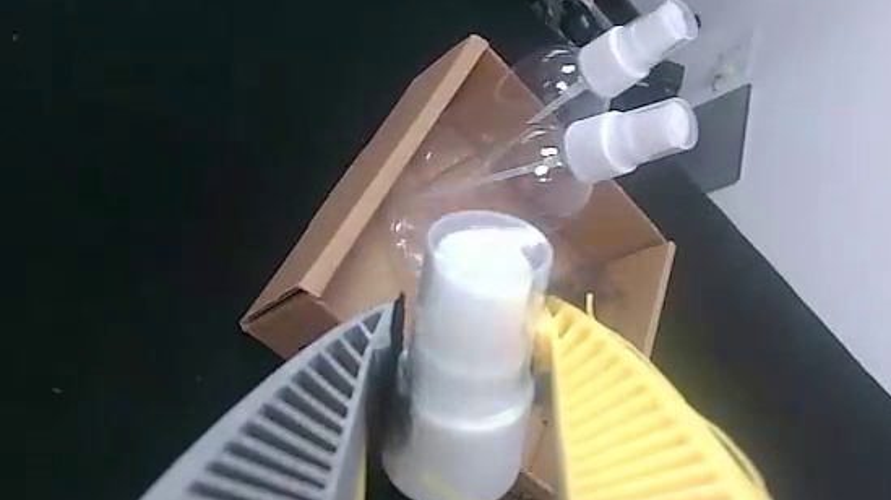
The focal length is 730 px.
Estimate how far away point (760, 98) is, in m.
1.382
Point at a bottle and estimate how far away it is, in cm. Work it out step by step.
Position in the image: (539, 179)
Edges: (521, 135), (563, 223)
Size in the image = √((563 - 521)² + (223 - 135)²) = 98 px
True size ≈ 3.8 cm
Distance from the camera = focal length × true size / size in the image = 730 × 3.8 / 98 = 28.3 cm
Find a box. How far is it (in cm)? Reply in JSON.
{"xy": [315, 276], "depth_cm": 23.7}
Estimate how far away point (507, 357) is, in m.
0.116
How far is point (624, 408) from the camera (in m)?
0.103
